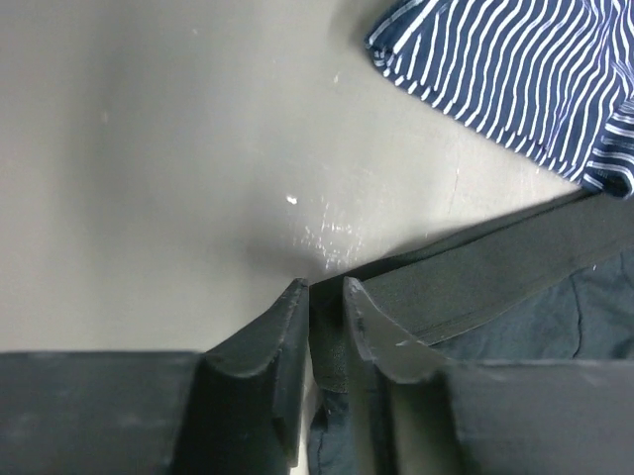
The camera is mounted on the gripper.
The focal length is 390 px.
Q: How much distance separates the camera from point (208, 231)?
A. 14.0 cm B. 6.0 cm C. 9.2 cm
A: A
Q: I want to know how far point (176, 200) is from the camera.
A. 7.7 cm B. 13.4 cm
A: B
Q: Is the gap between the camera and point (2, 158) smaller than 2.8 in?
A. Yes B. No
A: B
